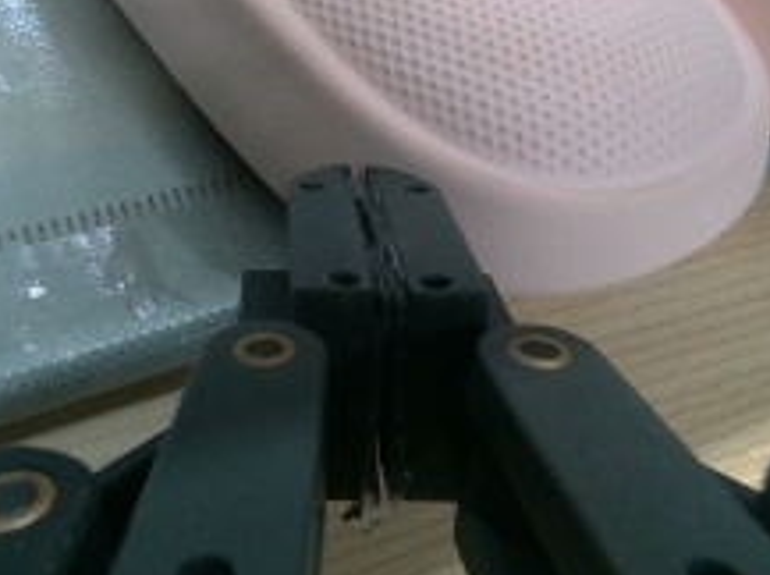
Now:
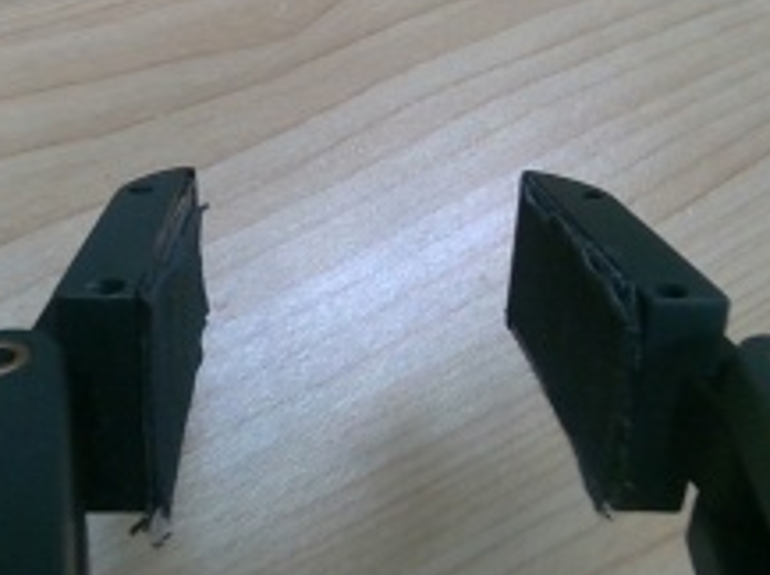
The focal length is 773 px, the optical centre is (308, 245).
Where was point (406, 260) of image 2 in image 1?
out of view
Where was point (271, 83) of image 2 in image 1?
out of view
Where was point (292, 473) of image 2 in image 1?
out of view
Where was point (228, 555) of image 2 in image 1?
out of view
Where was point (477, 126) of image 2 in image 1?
out of view
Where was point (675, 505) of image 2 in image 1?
on the gripper
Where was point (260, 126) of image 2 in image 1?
out of view
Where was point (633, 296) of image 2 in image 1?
on the gripper
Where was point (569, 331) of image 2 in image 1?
on the gripper
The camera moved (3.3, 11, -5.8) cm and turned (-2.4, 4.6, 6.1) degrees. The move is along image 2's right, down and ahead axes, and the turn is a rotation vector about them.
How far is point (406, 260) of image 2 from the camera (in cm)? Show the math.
Same point in image 1: out of view, so can't triangulate
Depth by eye ≈ 13.9 cm
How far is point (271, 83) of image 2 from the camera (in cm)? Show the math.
Same point in image 1: out of view, so can't triangulate
Depth by eye ≈ 15.3 cm
